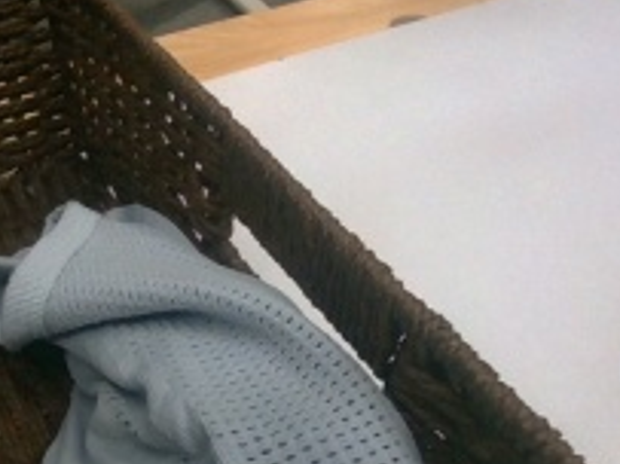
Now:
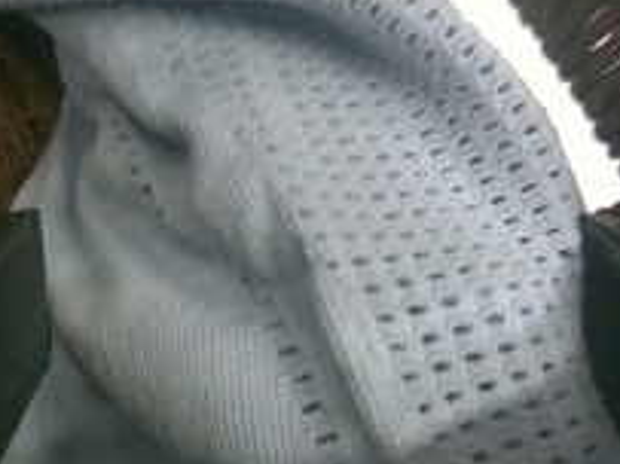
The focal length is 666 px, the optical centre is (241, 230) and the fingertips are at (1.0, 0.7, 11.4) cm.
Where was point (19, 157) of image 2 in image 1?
[37, 441]
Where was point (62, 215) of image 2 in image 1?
[77, 454]
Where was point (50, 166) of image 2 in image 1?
[67, 430]
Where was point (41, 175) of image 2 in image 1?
[61, 438]
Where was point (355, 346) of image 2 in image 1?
out of view
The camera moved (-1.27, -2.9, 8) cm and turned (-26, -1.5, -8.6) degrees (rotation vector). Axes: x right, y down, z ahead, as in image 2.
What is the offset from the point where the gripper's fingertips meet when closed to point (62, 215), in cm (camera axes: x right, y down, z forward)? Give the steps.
Match in image 1: (77, 454)
Lens distortion: small
With the camera's turn undone = (77, 454) rotated by (26, 1.5, 8.6) degrees = (93, 120)
Parallax in y = 120 - 215 = -95 px
Pixels from centre = 120 - 230 = -110 px
Depth = (focal length * move down - pixels from centre * move ahead) / parallax = (666 * (-2.9) - (-110) * 8) / (-95) = (-1931.4 - (-880)) / (-95) = -1051.4 / (-95) = 11.1 cm
Right of the camera = (x - centre x) * depth / focal length = (62 - 241) * 11.1 / 666 = -3.0 cm
Down from the camera = (y - centre y) * depth / focal length = (215 - 230) * 11.1 / 666 = -0.2 cm
Offset = (right, down, depth) - fingertips = (-3.0, -0.2, 11.1) - (1.0, 0.7, 11.4) = (-4.0, -0.9, -0.3) cm
Between the fingers? maybe
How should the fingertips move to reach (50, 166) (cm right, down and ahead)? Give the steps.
Match in image 1: (67, 430)
Lens distortion: small
With the camera's turn undone = (67, 430) rotated by (26, 1.5, 8.6) degrees = (85, 96)
Parallax in y = 96 - 166 = -70 px
Pixels from centre = 96 - 230 = -134 px
Depth = (focal length * move down - pixels from centre * move ahead) / parallax = (666 * (-2.9) - (-134) * 8) / (-70) = (-1931.4 - (-1072)) / (-70) = -859.4 / (-70) = 12.3 cm
Right of the camera = (x - centre x) * depth / focal length = (50 - 241) * 12.3 / 666 = -3.5 cm
Down from the camera = (y - centre y) * depth / focal length = (166 - 230) * 12.3 / 666 = -1.2 cm
Offset = (right, down, depth) - fingertips = (-3.5, -1.2, 12.3) - (1.0, 0.7, 11.4) = (-4.5, -1.9, 0.9) cm
Between the fingers? maybe
